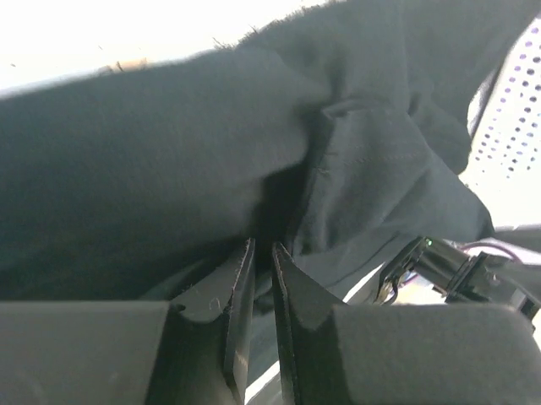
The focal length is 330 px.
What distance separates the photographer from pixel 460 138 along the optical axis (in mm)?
241

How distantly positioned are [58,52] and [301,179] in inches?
3.48

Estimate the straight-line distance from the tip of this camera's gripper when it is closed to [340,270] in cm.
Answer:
12.9

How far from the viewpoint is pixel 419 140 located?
0.142m

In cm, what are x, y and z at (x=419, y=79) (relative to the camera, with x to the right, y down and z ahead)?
(9.0, -7.3, 19.0)

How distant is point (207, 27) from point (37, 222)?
74 millimetres

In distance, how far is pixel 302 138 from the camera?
0.119 m

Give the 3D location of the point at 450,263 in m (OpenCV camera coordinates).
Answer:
(0.251, 0.078, 0.443)

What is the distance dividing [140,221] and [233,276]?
0.031m

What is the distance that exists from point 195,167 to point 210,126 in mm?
13

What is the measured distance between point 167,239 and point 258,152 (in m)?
0.041

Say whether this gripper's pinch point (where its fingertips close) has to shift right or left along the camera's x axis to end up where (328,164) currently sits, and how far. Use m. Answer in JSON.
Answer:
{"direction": "right", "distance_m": 0.025}

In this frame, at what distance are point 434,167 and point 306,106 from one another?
7.7 centimetres

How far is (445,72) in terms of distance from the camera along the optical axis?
206 millimetres

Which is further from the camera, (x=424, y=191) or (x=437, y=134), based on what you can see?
(x=437, y=134)

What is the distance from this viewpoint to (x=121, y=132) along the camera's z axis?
0.264 ft

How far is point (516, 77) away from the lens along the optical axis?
0.310 m

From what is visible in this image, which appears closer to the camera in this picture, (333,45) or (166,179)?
(166,179)

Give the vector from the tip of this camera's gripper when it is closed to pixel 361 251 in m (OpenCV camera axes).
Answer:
(0.079, 0.018, 0.113)

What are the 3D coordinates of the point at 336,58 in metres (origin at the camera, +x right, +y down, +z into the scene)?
(0.026, -0.054, 0.120)

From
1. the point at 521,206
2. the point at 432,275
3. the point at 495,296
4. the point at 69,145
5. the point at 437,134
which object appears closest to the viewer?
the point at 69,145

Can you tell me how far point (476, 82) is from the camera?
23.0cm

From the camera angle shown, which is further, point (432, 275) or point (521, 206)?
point (432, 275)

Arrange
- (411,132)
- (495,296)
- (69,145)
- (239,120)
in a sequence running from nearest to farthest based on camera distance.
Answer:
(69,145) → (239,120) → (411,132) → (495,296)

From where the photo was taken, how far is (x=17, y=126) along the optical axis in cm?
7.0

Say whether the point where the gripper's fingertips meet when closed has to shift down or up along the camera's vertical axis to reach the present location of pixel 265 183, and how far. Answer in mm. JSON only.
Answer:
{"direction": "up", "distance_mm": 27}

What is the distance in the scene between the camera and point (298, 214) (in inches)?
5.31
